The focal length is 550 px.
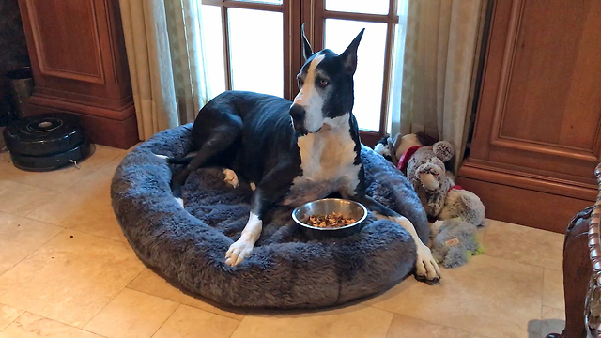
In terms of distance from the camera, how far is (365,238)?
6.29ft

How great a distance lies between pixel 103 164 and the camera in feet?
9.32

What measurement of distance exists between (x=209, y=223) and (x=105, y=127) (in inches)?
45.3

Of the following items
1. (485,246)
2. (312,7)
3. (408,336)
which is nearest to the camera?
(408,336)

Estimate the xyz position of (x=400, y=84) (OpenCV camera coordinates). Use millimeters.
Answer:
(458, -385, 2512)

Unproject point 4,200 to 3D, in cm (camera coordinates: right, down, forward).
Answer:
(-135, 14, 250)

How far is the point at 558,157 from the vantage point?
7.21ft

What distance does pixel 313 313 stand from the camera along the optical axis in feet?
6.02

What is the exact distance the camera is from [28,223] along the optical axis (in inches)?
91.3

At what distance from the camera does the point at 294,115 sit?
1.83 metres

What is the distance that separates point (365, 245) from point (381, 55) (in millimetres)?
1154

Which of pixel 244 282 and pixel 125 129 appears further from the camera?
pixel 125 129

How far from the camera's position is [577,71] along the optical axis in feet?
6.72

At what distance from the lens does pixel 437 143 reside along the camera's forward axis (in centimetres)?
239

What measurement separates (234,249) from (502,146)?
3.92 ft

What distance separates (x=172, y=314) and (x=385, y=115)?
1457 millimetres

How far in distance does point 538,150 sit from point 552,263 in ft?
1.47

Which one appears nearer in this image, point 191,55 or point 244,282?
point 244,282

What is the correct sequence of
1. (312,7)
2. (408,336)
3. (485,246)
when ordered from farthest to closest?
1. (312,7)
2. (485,246)
3. (408,336)

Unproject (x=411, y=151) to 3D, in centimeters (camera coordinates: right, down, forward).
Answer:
(50, -8, 248)

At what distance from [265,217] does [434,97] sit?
3.11 ft

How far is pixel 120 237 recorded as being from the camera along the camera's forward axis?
88.2 inches

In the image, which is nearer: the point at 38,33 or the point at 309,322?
the point at 309,322
